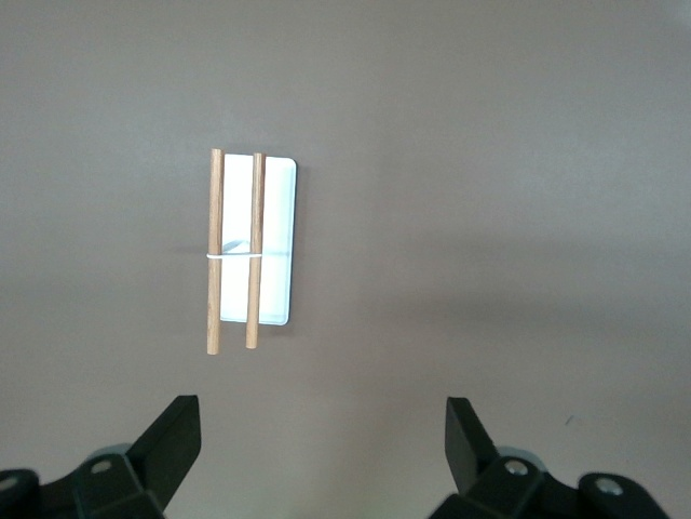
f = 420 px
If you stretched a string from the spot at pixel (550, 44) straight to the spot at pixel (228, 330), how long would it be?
Just about 61.0 cm.
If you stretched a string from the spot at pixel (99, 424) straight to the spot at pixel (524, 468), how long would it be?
Just about 73.8 cm.
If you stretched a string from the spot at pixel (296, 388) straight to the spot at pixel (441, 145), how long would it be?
Just about 42.1 cm.
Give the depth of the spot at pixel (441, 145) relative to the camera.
It's 58.8 cm away.
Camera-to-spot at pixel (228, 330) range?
Roughly 63.3 cm from the viewpoint.
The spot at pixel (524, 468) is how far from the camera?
10.3 cm from the camera.
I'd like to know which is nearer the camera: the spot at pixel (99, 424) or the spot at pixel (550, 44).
The spot at pixel (550, 44) is nearer.
